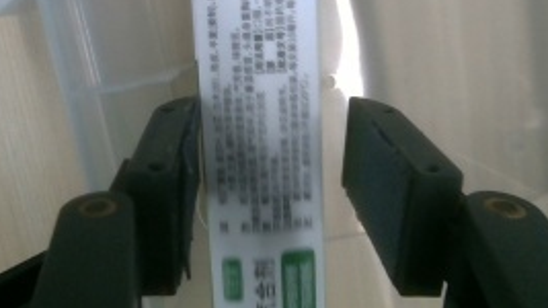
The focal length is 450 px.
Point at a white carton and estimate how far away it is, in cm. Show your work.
Position in the image: (259, 62)
Endpoints: (201, 104), (318, 100)
Size in pixels = √((318 − 201)² + (104 − 100)²) = 117 px
Physical size ≈ 2.6 cm
Distance from the camera = focal length × physical size ÷ size in pixels = 450 × 2.6 ÷ 117 = 10.0 cm
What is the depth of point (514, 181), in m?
0.208
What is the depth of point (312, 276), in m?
0.107
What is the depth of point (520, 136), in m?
0.204
